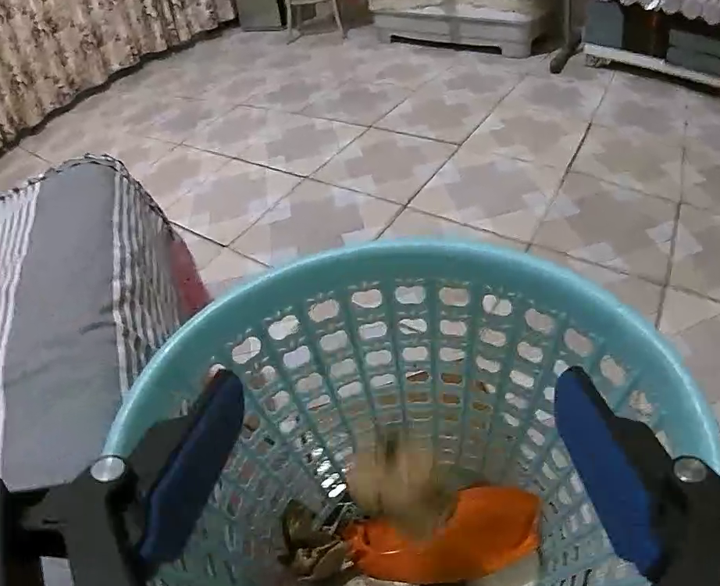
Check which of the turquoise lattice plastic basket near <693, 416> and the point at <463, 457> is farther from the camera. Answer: point at <463, 457>
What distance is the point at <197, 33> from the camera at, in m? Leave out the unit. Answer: 2.66
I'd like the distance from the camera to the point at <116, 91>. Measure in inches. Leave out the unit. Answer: 86
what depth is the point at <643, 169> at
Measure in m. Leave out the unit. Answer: 1.08
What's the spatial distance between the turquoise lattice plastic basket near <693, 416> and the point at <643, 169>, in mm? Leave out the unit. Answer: 1173
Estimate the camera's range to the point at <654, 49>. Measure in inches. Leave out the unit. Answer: 54
